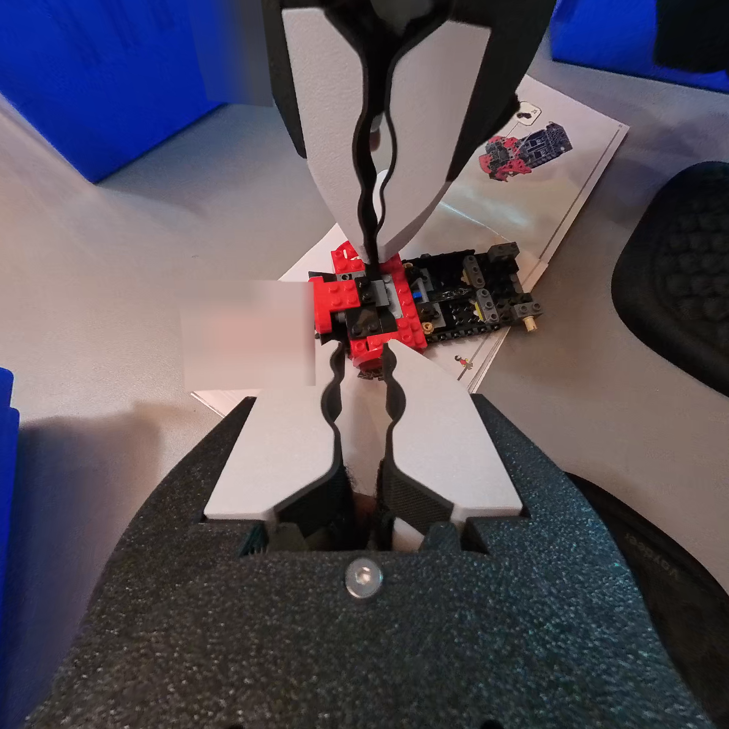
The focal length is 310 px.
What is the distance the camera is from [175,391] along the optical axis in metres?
0.158

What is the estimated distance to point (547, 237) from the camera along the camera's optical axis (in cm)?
21.1

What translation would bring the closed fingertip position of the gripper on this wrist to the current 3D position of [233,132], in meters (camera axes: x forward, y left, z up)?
(0.080, 0.096, 0.161)

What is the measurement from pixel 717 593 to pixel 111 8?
0.386m

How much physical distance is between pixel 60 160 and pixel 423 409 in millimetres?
287

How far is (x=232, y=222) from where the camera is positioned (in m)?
0.197

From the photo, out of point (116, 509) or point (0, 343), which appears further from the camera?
point (0, 343)

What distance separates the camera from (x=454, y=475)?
0.070 metres

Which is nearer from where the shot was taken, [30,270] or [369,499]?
[369,499]

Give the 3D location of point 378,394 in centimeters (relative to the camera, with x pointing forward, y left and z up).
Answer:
(16.5, -0.8, -1.6)

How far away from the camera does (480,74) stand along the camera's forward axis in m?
0.092

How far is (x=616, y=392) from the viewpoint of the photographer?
0.583 feet

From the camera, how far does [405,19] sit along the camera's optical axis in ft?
0.336

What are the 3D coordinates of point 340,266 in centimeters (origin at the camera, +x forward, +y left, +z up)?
(16.7, 1.3, 5.4)

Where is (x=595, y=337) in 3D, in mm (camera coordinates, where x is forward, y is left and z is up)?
(189, -143, 17)

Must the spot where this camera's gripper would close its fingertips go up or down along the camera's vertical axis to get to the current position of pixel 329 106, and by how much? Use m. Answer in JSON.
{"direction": "up", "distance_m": 0.083}

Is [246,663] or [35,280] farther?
[35,280]

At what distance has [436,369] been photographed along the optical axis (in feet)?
0.347

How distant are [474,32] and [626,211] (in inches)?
8.64

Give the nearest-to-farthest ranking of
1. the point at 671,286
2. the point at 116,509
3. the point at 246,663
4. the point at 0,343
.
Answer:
the point at 246,663
the point at 116,509
the point at 0,343
the point at 671,286

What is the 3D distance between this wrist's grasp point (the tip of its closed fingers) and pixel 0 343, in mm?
190

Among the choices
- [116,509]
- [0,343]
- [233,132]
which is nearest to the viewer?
[116,509]

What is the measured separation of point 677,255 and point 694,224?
3.4 centimetres

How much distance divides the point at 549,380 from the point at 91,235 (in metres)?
0.286

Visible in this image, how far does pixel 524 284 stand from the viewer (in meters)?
0.194

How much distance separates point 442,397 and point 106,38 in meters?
0.244

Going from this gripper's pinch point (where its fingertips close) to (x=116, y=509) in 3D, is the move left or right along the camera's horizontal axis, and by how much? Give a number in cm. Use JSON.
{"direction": "left", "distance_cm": 11.2}
